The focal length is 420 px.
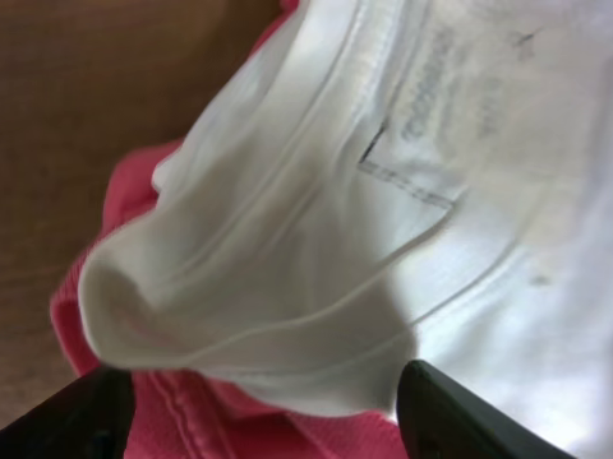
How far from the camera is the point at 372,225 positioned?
3.71 inches

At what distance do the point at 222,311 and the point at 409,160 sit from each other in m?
0.05

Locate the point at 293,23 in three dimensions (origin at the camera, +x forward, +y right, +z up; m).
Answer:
(0.096, -0.003, 0.048)

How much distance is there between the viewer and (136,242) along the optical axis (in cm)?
8.7

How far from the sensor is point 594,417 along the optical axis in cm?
10.3

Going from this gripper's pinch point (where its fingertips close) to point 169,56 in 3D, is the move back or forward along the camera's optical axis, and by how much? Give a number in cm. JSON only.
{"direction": "forward", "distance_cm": 2.7}

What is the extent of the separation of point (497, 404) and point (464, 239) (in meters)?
0.04

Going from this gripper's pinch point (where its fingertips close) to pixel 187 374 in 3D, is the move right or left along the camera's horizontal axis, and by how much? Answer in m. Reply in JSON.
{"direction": "left", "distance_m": 0.019}

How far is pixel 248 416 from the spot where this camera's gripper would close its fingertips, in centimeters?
1.3

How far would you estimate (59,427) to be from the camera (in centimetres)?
5.9

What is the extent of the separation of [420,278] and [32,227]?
0.348 ft

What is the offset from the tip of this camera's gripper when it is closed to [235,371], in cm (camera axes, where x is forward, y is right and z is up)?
(-0.6, -0.6, 0.4)

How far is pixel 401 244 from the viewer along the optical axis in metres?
0.10

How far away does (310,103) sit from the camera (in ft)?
0.31

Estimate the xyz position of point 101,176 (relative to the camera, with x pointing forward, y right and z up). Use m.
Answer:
(0.116, -0.060, 0.016)

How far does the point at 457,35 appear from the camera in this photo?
10.4 cm

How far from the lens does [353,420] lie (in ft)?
0.33

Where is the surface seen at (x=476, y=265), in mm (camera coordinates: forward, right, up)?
(96, 38, -8)

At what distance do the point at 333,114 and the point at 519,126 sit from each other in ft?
0.14

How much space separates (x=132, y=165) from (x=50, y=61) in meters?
0.05

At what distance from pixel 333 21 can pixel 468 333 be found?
7.8cm

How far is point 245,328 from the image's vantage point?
0.297 ft
